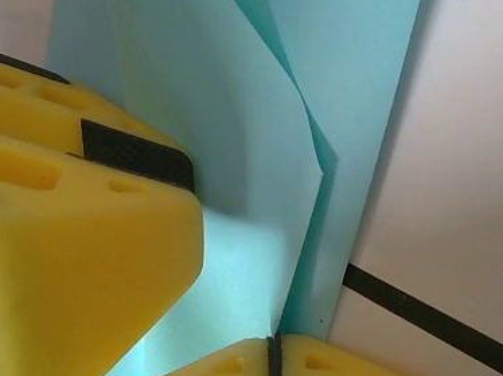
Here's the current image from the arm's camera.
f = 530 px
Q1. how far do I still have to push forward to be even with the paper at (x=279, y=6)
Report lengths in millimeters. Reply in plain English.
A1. The paper at (x=279, y=6) lies ahead of the gripper tips, along the gripper axis, by 24 millimeters.

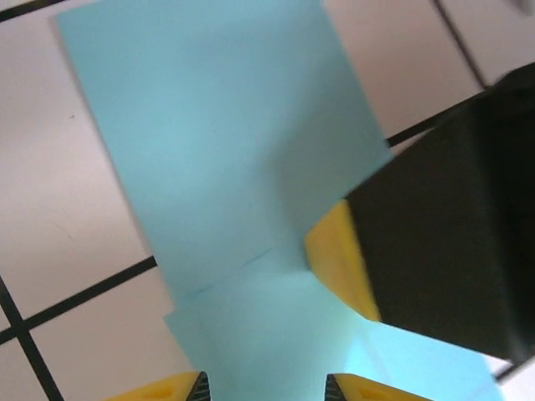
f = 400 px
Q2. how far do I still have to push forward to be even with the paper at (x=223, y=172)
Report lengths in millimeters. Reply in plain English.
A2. The paper at (x=223, y=172) lies ahead of the gripper tips, along the gripper axis, by 72 millimeters.

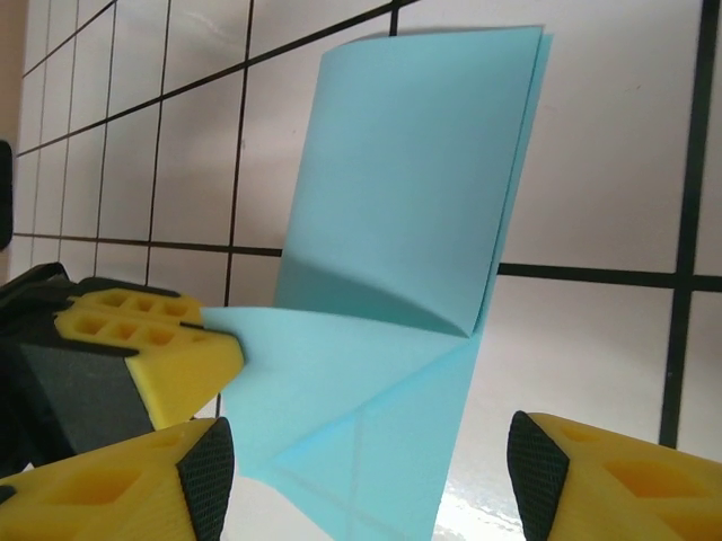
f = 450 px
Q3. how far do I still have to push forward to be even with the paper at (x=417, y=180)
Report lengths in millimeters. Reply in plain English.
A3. The paper at (x=417, y=180) lies ahead of the gripper tips, along the gripper axis, by 93 millimeters.

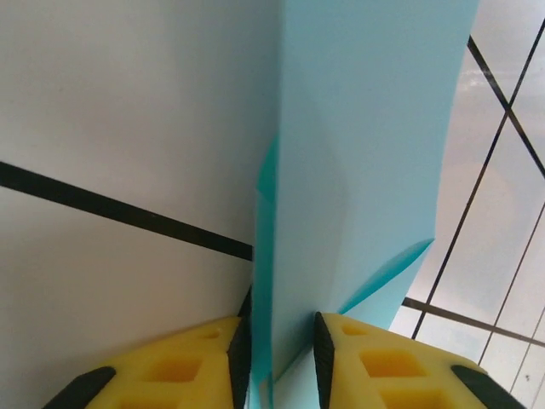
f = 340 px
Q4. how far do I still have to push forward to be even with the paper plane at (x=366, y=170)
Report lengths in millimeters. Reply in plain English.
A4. The paper plane at (x=366, y=170) lies ahead of the gripper tips, along the gripper axis, by 30 millimeters.

